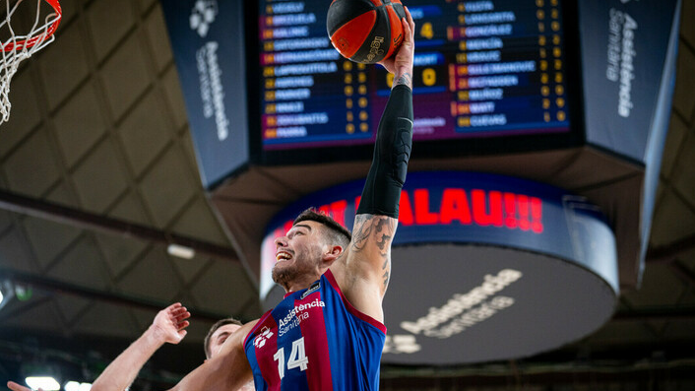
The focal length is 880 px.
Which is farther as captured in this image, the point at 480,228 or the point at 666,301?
the point at 666,301

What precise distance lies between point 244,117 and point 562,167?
3109 millimetres

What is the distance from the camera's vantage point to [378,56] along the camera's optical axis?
13.8ft

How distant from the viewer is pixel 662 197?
13498mm

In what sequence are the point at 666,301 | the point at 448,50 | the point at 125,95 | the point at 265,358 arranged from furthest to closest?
the point at 666,301 → the point at 125,95 → the point at 448,50 → the point at 265,358

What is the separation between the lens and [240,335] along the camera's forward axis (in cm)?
390

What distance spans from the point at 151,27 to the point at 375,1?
8440mm

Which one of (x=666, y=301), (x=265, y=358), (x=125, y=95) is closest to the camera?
(x=265, y=358)

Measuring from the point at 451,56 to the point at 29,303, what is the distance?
33.9ft

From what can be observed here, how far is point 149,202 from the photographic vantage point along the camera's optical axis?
1366cm

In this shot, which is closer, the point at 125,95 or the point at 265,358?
the point at 265,358

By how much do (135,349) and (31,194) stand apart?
29.0ft

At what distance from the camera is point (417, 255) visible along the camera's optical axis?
27.5 ft

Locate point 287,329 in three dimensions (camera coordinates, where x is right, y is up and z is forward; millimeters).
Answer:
(-240, -540, 3543)

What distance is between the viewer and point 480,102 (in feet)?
27.0

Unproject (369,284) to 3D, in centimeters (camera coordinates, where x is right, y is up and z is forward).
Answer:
(9, -36, 354)

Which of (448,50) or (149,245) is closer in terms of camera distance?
(448,50)

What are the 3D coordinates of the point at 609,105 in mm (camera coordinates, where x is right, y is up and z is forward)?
(2453, 838, 8295)

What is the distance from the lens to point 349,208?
8.79 m

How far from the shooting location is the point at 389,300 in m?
9.19

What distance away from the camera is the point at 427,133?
8.28m

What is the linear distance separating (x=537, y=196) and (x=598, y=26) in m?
1.73

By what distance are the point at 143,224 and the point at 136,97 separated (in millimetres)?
2207
